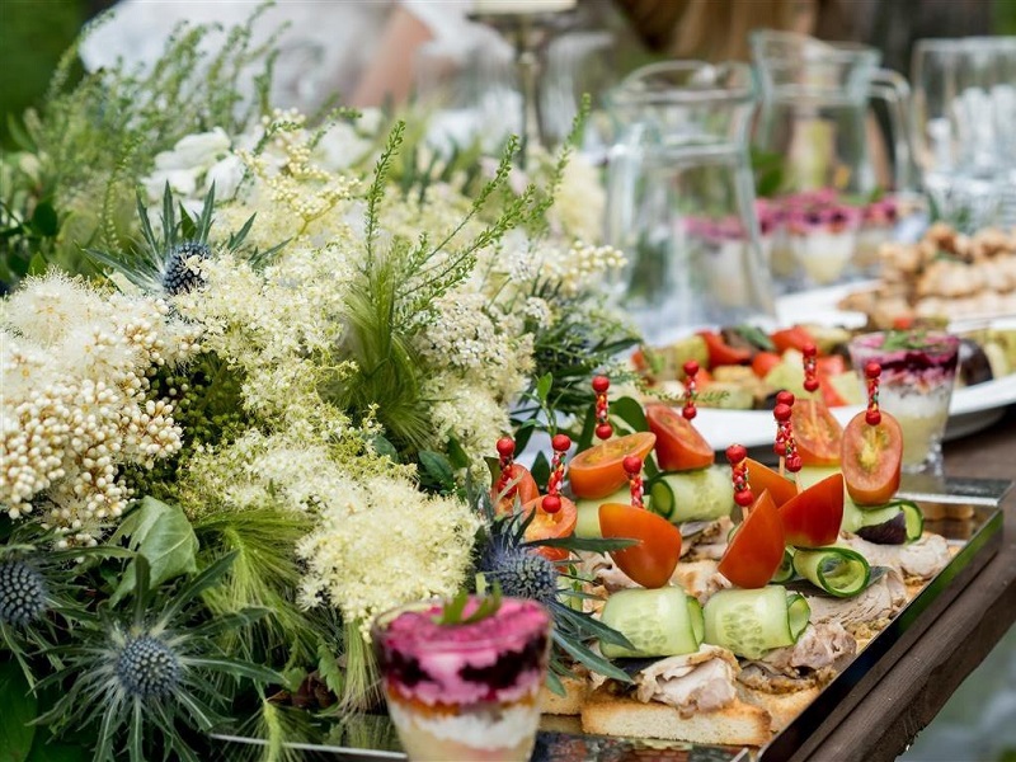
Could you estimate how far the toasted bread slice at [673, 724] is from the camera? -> roughly 86.1 centimeters
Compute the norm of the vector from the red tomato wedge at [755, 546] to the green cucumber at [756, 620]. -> roughly 3.5 centimeters
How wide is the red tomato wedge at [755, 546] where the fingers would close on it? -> roughly 2.3 centimeters
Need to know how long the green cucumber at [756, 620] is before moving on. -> roughly 4.3 centimeters
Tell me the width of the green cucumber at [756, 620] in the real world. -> roughly 2.7 centimeters
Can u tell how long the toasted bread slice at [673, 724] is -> roughly 7.4 centimeters
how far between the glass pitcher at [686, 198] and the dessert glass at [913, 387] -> roughly 40.8 centimeters
